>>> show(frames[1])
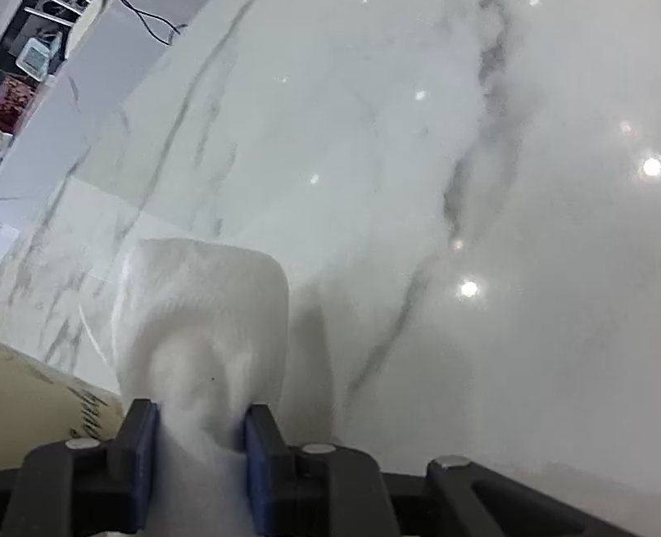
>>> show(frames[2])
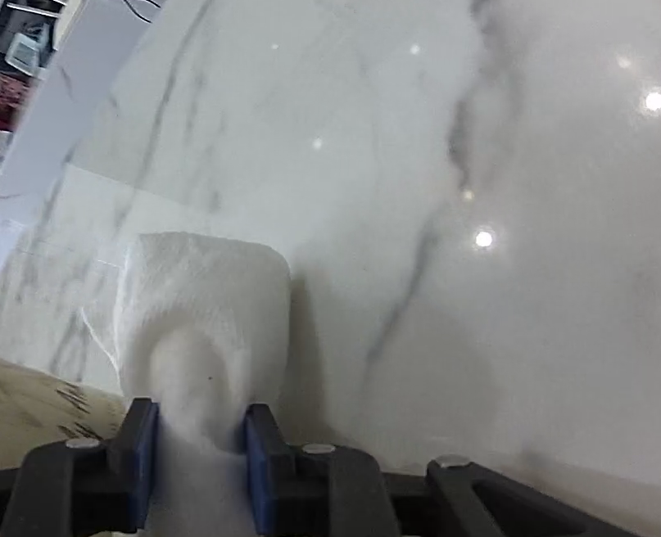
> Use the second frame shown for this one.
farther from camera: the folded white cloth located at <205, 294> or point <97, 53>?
point <97, 53>
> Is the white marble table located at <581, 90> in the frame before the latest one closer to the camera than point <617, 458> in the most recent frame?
no
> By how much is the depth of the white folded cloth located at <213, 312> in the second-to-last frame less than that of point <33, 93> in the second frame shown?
130 centimeters
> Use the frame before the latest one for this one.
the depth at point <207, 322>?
13 centimeters
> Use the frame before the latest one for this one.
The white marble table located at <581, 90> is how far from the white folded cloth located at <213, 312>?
10 centimeters
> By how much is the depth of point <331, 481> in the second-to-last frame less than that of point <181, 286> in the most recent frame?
5 centimeters
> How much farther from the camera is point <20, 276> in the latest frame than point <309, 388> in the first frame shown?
33 centimeters
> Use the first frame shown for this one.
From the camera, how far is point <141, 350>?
13 centimeters
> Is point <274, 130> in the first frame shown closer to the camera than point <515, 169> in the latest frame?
no
